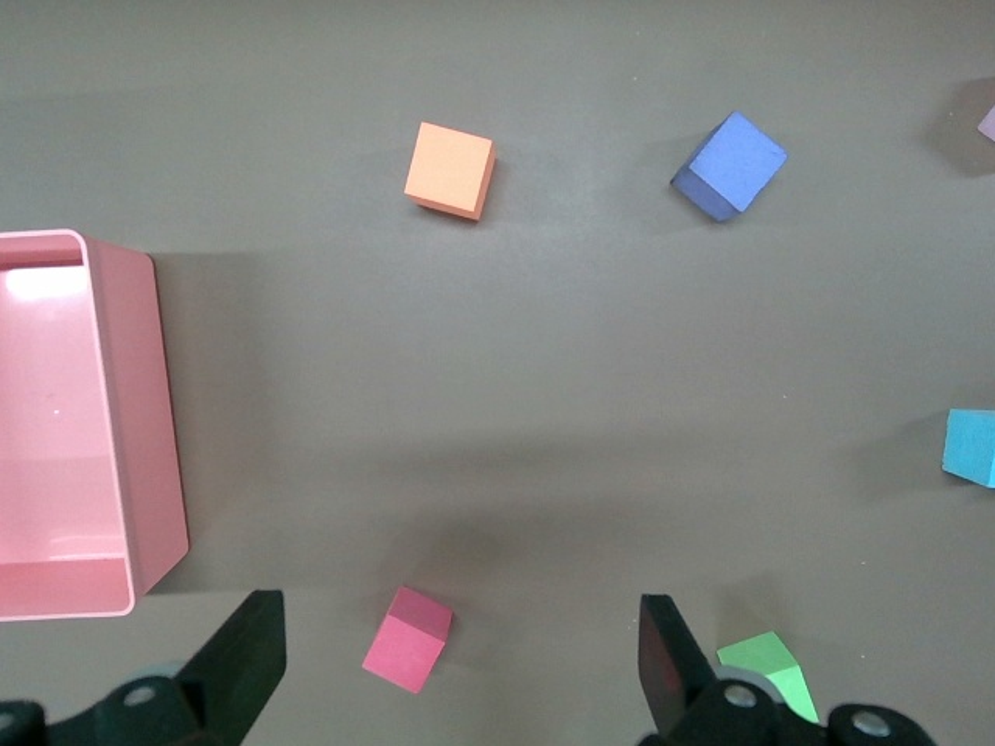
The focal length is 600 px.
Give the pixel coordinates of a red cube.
column 408, row 641

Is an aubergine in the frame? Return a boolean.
false

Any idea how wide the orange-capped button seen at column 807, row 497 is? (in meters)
orange-capped button not found

